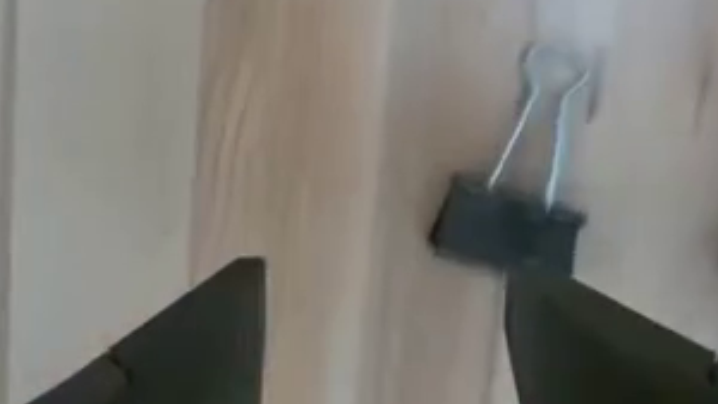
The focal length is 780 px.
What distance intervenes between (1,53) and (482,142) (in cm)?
11.7

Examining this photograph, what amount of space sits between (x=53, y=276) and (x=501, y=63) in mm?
121

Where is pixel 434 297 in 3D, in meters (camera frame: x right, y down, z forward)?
(0.018, 0.024, 0.198)

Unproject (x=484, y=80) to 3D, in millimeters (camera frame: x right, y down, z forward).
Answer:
(30, -29, 186)

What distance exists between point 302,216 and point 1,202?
0.242 ft

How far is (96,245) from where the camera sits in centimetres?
18.9

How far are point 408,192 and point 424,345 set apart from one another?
0.04m

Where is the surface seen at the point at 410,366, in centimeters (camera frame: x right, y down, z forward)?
(1.3, 4.2, 20.2)

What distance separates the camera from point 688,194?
196 mm

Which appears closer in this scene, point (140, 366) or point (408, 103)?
point (140, 366)

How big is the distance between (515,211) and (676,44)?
56mm

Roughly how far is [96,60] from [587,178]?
0.399 ft

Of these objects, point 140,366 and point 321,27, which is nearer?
point 140,366

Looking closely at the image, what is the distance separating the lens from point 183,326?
3.21 inches

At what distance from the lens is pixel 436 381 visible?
203 mm

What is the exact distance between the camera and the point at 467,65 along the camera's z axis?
0.608 ft

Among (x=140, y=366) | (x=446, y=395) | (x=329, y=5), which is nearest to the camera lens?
(x=140, y=366)

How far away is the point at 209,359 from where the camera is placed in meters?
0.07

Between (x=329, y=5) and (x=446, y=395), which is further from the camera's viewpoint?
(x=446, y=395)

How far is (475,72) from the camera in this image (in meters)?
0.19

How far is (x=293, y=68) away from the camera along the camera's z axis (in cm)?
18.3

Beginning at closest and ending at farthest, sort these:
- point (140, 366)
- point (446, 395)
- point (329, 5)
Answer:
point (140, 366) → point (329, 5) → point (446, 395)

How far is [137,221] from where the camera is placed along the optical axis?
0.19 meters
